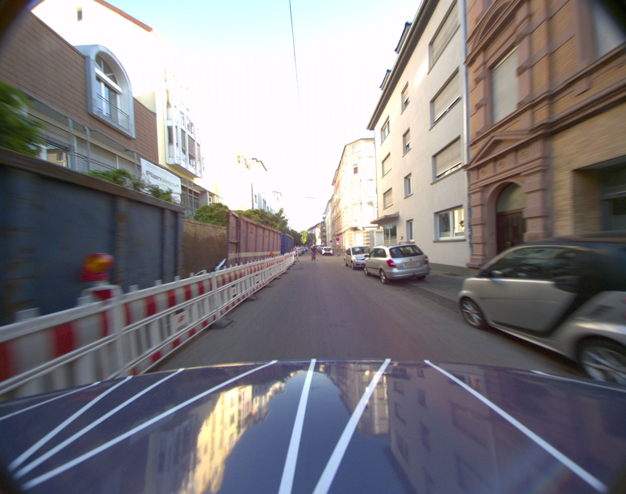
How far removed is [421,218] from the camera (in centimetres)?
1225

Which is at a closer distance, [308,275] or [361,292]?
[361,292]

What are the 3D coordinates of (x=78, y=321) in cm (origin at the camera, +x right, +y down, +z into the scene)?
(-233, 71, 217)

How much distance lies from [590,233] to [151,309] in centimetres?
876

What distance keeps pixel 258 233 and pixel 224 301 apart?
175 inches

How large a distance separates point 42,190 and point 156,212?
5.17 ft

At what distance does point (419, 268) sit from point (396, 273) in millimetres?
821

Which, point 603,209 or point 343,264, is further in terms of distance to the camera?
point 343,264

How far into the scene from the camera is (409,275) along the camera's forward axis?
24.9ft

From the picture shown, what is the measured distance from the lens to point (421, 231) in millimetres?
12275

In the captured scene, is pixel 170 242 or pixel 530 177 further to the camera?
pixel 530 177

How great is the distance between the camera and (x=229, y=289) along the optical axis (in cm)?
541

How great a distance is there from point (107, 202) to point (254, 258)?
20.8 feet

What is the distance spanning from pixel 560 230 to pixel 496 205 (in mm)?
2240

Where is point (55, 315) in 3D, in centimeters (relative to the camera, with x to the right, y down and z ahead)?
(-244, 62, 208)

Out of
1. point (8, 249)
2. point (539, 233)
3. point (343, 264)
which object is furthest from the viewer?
point (343, 264)

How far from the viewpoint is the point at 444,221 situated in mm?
11016

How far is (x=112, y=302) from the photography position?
251 centimetres

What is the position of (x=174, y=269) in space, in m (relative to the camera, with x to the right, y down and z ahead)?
(-2.58, 0.36, 4.07)

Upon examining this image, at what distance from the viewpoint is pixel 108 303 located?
2510mm

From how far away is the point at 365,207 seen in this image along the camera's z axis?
32247 millimetres

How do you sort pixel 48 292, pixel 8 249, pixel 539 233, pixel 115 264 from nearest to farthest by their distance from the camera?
1. pixel 8 249
2. pixel 48 292
3. pixel 115 264
4. pixel 539 233

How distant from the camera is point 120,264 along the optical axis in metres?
2.80
